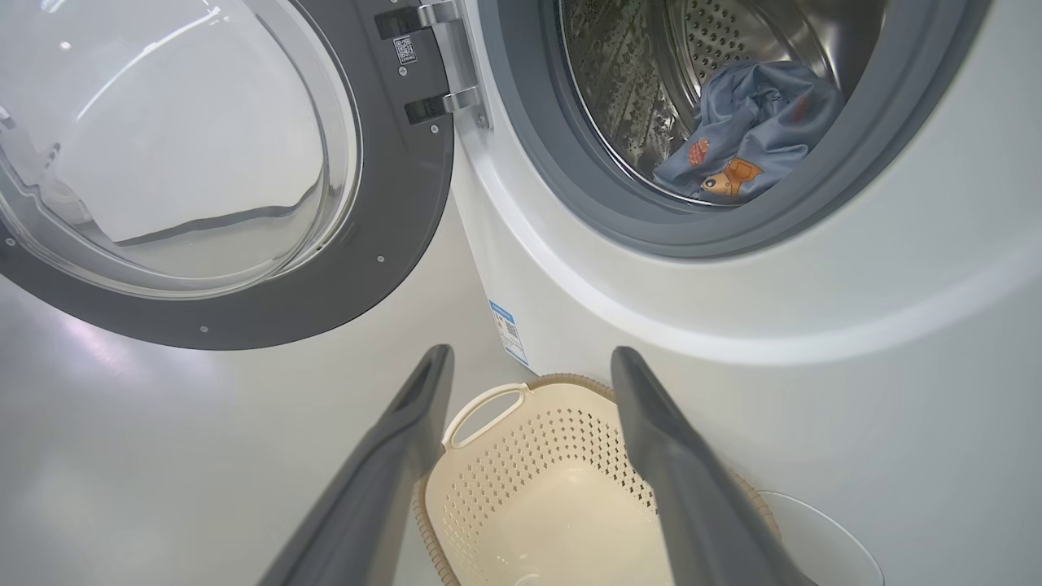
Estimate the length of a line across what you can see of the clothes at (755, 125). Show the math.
Real size ≈ 13.3 cm
Endpoints: (709, 202), (794, 61)
Size in pixels = √((794 - 709)² + (202 - 61)²) = 165 px
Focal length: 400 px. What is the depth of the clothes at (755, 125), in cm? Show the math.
Depth = focal length × real size / size in pixels = 400 × 13.3 / 165 = 32.2 cm
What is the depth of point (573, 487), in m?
0.521
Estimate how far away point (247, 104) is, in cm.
34.8
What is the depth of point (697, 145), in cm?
36.0
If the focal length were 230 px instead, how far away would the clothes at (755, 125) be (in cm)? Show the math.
Depth = focal length × real size / size in pixels = 230 × 13.3 / 165 = 18.5 cm
